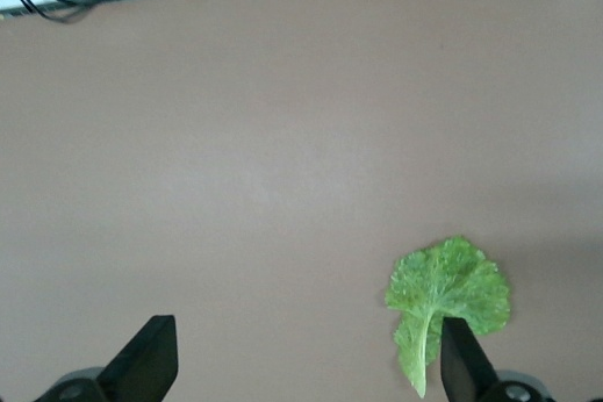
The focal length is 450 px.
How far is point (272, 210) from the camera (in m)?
0.543
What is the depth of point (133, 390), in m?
0.120
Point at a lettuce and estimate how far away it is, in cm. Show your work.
Pixel: (447, 278)
Edge pixels: (396, 342), (488, 260)
Apparent size = sqrt((488 - 396)**2 + (342 - 260)**2) = 123 px
Real size ~ 13.9 cm
Depth = focal length * real size / apparent size = 450 * 13.9 / 123 = 50.9 cm
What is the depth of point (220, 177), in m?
0.555
